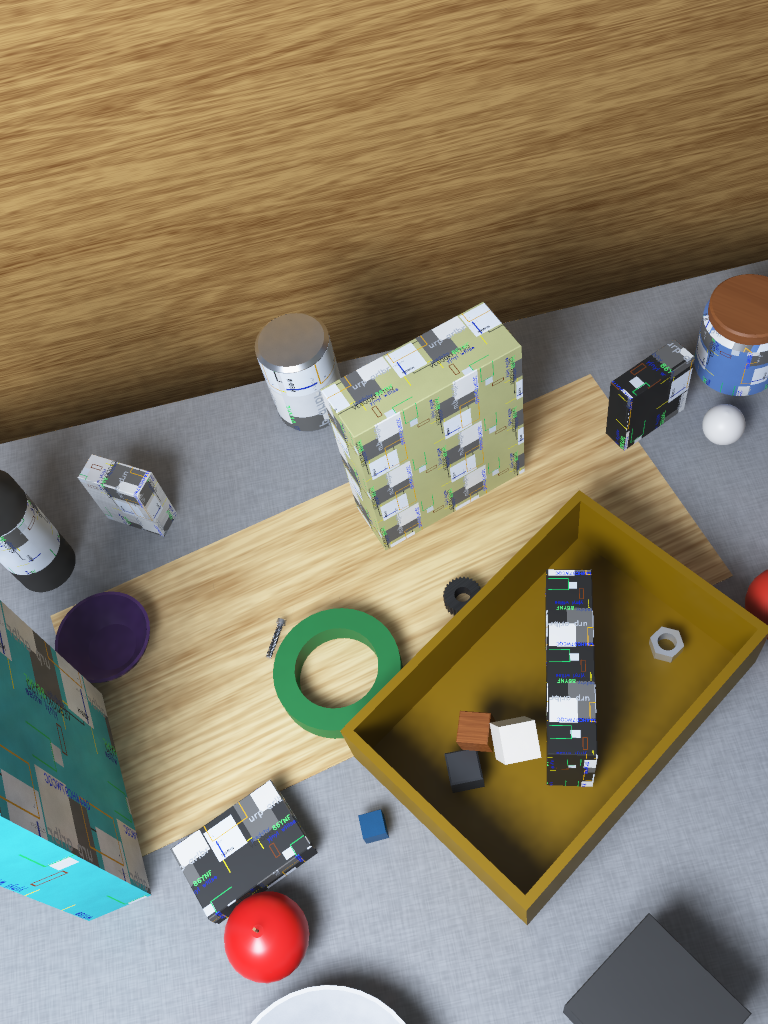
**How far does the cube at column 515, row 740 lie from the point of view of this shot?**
82.4 centimeters

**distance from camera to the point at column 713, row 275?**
112.3 centimeters

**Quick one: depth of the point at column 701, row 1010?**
72.1 centimeters

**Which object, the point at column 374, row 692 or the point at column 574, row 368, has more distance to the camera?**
the point at column 574, row 368

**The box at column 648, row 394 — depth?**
96.8 centimeters

